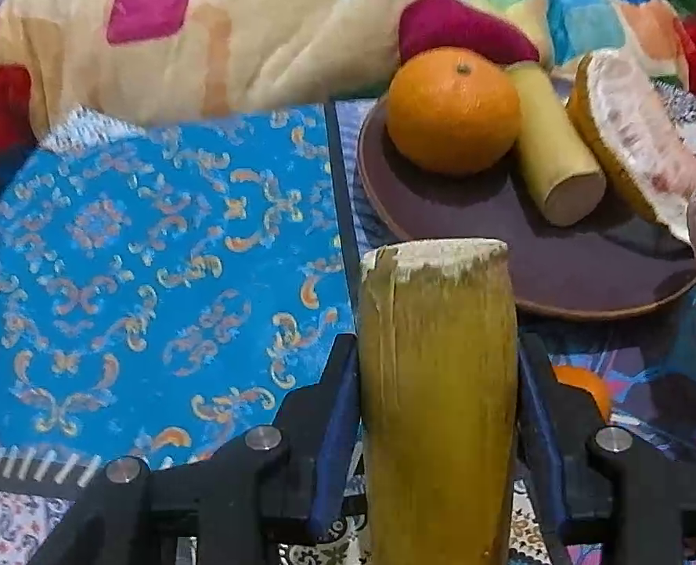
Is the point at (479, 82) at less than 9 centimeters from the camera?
no
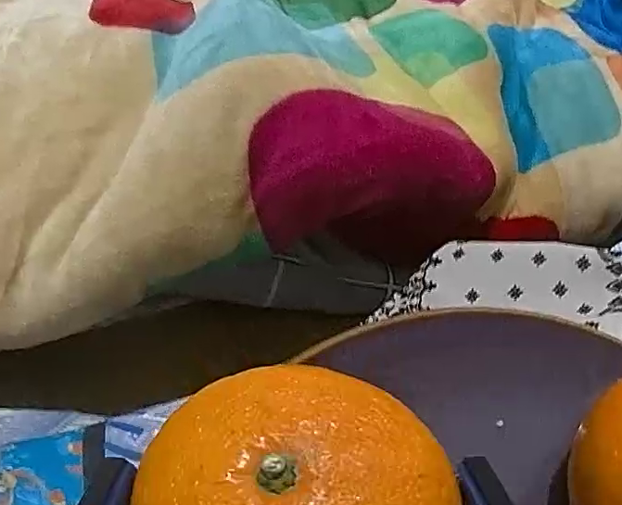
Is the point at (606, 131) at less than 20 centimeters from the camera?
no
